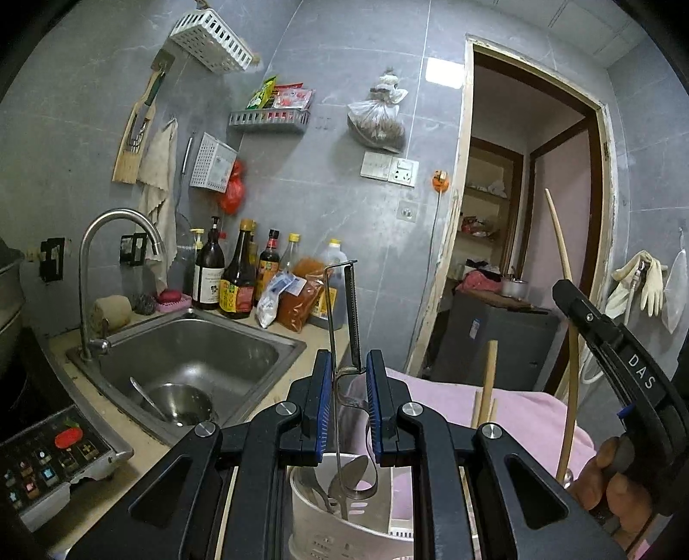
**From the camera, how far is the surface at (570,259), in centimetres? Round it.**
108 centimetres.

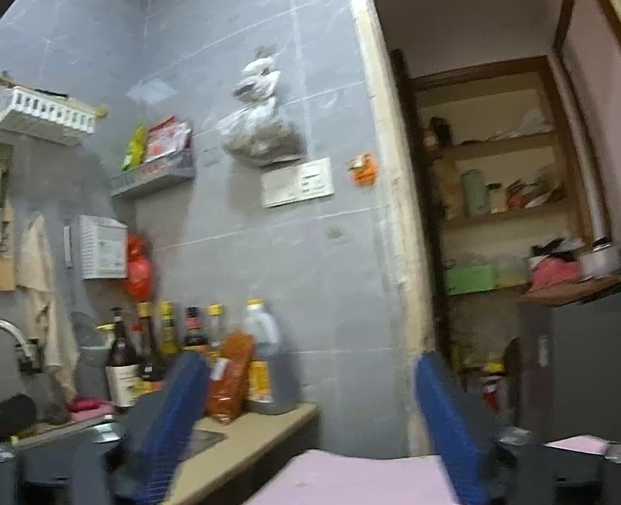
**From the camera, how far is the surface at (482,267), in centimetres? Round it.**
178 centimetres.

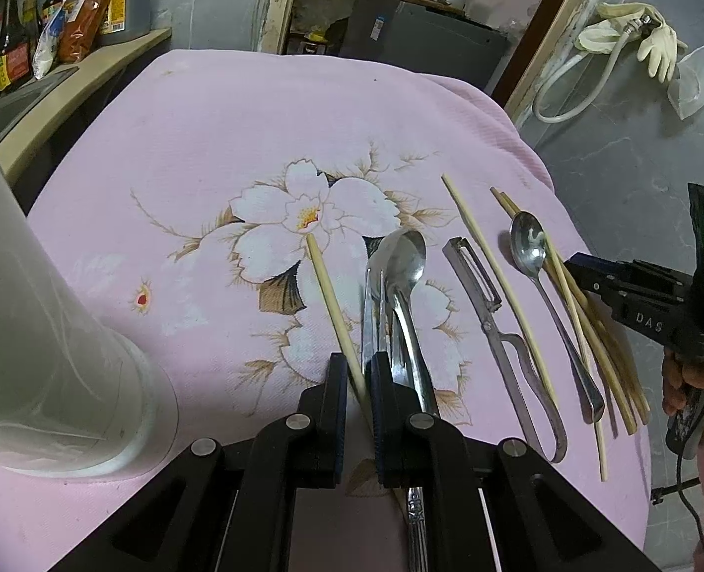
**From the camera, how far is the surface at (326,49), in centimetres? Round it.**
129 centimetres.

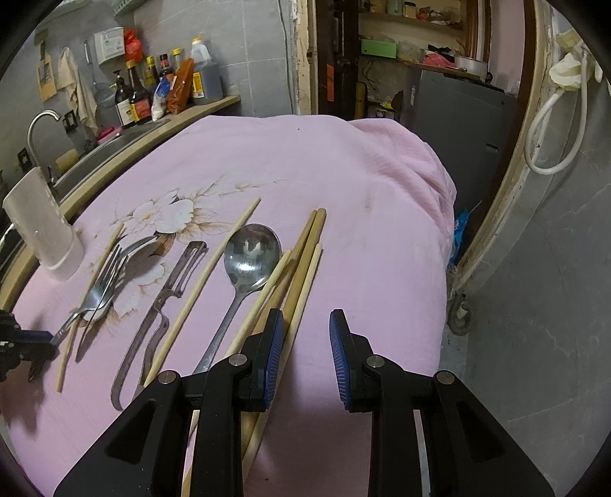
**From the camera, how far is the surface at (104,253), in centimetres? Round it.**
19 centimetres.

